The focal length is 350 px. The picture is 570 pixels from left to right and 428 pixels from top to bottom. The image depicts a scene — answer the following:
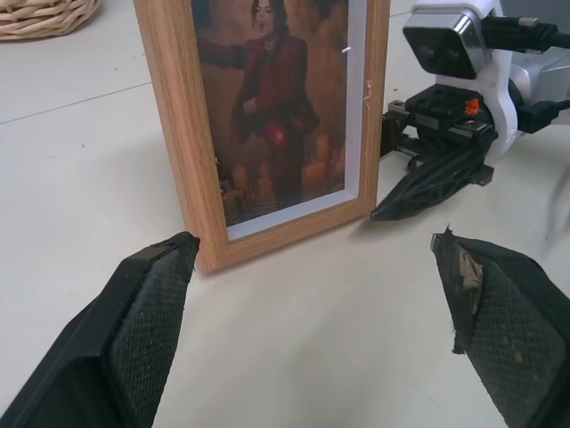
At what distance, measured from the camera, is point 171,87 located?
13.6cm

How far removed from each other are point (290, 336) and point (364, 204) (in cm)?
9.1

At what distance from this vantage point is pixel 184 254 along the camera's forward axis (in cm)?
9.5

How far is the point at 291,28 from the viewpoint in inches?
6.08

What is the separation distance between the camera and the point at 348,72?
178mm

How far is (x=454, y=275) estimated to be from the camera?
8.8cm

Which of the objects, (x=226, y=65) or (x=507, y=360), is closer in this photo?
(x=507, y=360)

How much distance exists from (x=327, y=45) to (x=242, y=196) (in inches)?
3.29

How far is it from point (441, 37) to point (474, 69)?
0.085 feet

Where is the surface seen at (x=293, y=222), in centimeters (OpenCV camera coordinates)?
(0.5, 0.4, 19.3)

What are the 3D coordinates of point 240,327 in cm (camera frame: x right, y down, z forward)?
(-2.1, 5.3, 16.4)

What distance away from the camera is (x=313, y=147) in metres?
0.19

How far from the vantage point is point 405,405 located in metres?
0.14

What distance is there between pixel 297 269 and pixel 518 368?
5.14 inches

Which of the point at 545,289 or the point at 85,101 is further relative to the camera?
the point at 85,101

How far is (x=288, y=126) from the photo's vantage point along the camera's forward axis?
0.17 m

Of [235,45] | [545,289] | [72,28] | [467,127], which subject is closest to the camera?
[545,289]

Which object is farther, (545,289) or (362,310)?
(362,310)

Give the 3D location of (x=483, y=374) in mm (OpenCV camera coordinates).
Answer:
(44, 36, 77)

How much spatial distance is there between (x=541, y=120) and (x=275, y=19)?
0.589 ft

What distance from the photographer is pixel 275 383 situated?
5.78 inches

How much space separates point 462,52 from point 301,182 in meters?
0.11

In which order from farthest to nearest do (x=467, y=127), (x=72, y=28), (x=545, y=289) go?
1. (x=72, y=28)
2. (x=467, y=127)
3. (x=545, y=289)
